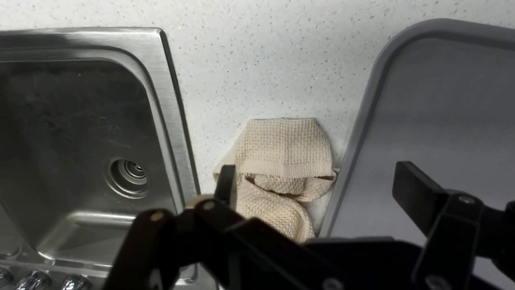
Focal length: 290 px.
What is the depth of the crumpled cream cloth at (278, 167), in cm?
38.6
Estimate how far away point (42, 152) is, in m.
0.64
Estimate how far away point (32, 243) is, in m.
0.61
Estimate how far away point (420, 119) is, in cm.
34.5
